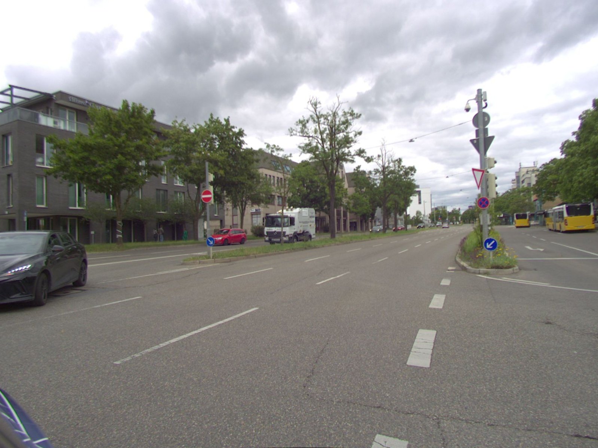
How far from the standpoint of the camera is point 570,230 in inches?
1498

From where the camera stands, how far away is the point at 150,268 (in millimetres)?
14147

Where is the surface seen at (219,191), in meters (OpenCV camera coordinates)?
(-9.19, -3.72, 43.69)

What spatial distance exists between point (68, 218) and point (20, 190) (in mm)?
5439

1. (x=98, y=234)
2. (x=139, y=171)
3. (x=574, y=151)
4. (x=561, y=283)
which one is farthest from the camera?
(x=574, y=151)

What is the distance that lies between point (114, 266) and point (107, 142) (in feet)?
40.4

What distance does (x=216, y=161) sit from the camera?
33.5 meters

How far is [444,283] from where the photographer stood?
9673 mm

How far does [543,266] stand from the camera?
13.2m

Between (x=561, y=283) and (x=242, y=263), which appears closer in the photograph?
(x=561, y=283)

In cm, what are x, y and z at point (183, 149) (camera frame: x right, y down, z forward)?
(-1043, -659, 3401)

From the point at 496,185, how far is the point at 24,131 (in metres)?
35.9

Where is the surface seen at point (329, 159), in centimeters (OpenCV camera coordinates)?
(231, -482, 2836)

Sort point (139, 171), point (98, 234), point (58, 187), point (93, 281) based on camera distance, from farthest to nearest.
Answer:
point (98, 234) → point (58, 187) → point (139, 171) → point (93, 281)

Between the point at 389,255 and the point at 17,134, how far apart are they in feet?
104

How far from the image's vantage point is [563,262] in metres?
13.9

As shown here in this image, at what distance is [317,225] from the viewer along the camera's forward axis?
35526 mm

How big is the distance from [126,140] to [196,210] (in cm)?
1259

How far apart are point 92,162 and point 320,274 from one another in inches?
903

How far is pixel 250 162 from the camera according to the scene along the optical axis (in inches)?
1472

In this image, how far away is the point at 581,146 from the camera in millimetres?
39618

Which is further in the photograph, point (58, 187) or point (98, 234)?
point (98, 234)
